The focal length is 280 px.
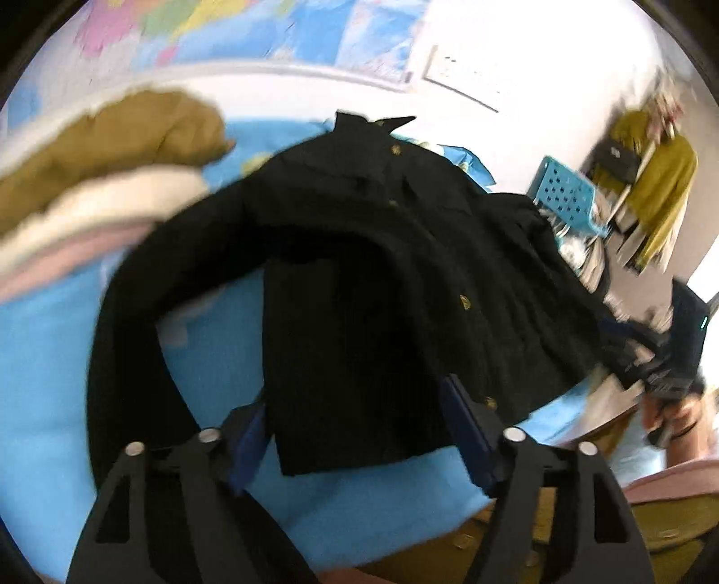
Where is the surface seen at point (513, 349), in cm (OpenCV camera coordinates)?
(13.3, 3.8, 21.2)

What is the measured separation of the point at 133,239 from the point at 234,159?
0.22m

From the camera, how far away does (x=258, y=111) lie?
1.174ft

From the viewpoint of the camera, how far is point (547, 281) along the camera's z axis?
0.889 feet

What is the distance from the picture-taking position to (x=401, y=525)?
12.5 cm

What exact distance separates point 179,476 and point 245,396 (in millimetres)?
110

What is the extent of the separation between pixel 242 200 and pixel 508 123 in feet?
2.42

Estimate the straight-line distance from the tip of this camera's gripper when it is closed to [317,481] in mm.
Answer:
72

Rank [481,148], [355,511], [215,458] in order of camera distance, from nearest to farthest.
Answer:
[215,458], [355,511], [481,148]

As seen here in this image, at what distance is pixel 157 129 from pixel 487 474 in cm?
29.0

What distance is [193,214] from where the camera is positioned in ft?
0.55

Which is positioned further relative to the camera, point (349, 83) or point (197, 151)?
point (349, 83)

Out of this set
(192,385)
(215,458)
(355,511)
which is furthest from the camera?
(192,385)

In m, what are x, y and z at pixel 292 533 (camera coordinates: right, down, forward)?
(-0.039, 0.131, 0.116)

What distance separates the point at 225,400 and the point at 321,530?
0.330 feet

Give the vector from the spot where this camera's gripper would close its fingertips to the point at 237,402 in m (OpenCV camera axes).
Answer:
(-0.077, 0.026, 0.026)

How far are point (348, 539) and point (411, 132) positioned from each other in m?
0.65

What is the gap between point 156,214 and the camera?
0.598ft

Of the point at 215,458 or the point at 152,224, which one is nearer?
the point at 215,458

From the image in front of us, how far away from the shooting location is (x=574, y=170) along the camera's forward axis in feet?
2.66

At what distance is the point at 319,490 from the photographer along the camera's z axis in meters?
0.13

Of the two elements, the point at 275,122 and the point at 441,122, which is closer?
the point at 275,122

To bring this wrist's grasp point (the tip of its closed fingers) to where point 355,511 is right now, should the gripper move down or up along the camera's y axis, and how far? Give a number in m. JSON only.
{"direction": "down", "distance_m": 0.084}

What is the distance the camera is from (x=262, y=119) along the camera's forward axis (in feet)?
1.20

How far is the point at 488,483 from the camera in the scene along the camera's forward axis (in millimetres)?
58

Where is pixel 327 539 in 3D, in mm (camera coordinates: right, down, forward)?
(-19, 135, 118)

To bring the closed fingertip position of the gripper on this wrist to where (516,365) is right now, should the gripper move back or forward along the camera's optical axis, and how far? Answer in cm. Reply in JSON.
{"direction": "forward", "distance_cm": 7.4}
